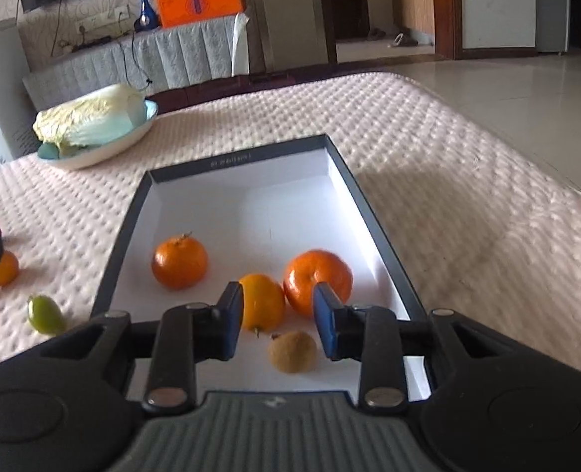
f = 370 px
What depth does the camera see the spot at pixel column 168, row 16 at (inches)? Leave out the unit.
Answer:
57.7
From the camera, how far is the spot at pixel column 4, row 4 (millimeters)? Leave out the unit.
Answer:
1409
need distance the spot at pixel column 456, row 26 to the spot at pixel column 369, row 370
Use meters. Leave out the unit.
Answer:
2.753
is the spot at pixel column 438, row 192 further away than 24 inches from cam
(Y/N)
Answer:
N
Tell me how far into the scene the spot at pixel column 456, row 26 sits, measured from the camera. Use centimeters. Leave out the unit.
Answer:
209.4
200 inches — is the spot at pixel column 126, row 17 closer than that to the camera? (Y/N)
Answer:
Y
